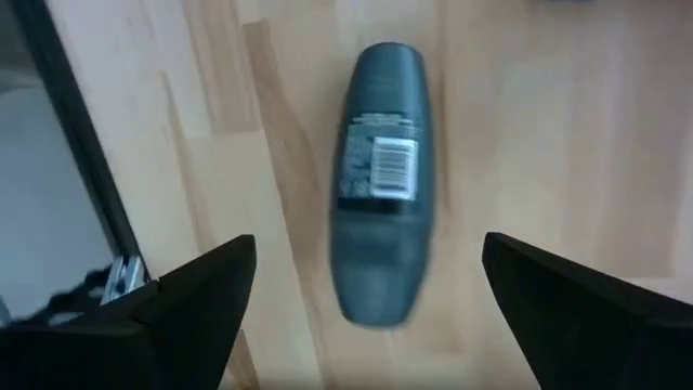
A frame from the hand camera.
What is the distance between the camera and point (330, 243) in m? A rough figure will do.
Answer:
About 0.14 m.
how far point (283, 270) from point (459, 261)
Give it in m. A rough figure will do.
Answer:
About 0.09 m.
Check whether the distance from the camera to point (459, 261) exceeds 0.2 m.
Answer:
No.
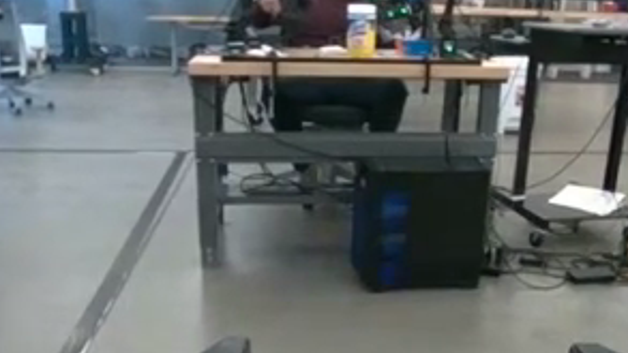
What is the distance between the camera and point (346, 69) in m? A rough figure will do.
Answer:
About 2.04 m.
how far point (569, 253) from point (131, 232)
Give it in m. A rough figure will do.
Answer:
About 1.64 m.
Check whether the distance from the camera to point (241, 142) exceeds 3 m.
Answer:
No.
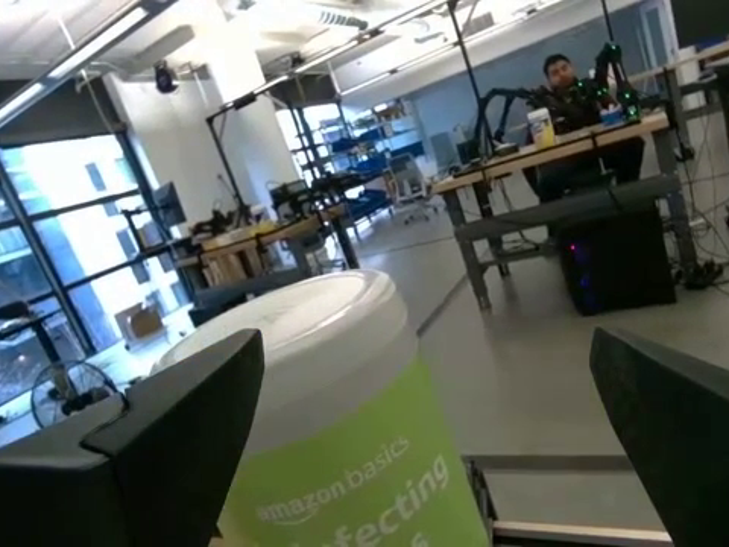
What is the distance between the camera and point (504, 155) in m? A rough figure will do.
Answer:
About 2.80 m.
how far point (573, 456) from point (504, 155)
Give it in m. A rough figure will do.
Answer:
About 1.77 m.
Check whether the distance from the camera to point (573, 456) exceeds 0.91 m.
Answer:
Yes.
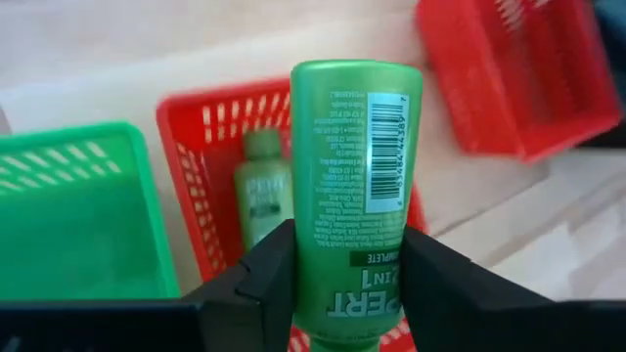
What is the distance between the camera and point (142, 221) in m? A rough figure will do.
Answer:
About 0.17 m.
how far point (23, 159) from point (459, 264)
Give it in m. A rough figure will do.
Answer:
About 0.17 m.
Check whether the distance from the camera to point (23, 159) exceeds 0.06 m.
Answer:
Yes.
